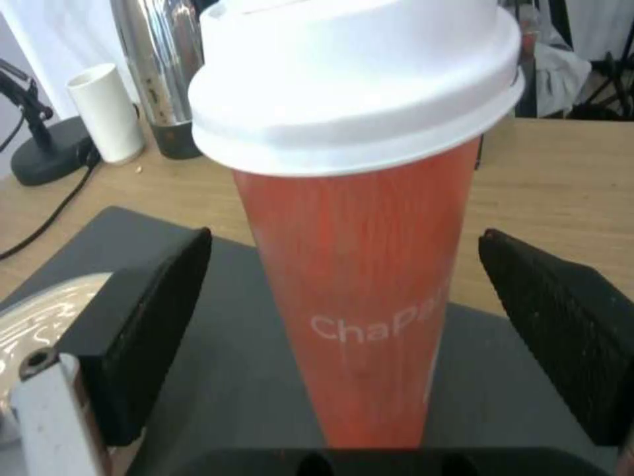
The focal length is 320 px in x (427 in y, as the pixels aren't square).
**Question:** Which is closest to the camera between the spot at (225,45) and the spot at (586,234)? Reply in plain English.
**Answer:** The spot at (225,45), it seems.

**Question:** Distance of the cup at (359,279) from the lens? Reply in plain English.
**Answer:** The cup at (359,279) sits about 8 centimeters away.

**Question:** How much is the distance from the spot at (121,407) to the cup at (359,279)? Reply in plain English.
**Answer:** Around 6 centimeters, point to point.

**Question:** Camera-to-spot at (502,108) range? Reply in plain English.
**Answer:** Roughly 7 centimeters from the viewpoint.

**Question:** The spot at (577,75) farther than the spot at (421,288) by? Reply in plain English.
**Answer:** The spot at (577,75) sits 133 centimeters further back.

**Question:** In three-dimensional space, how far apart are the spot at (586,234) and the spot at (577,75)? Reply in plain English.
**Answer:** Roughly 157 centimeters.

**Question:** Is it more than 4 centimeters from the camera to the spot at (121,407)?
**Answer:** yes

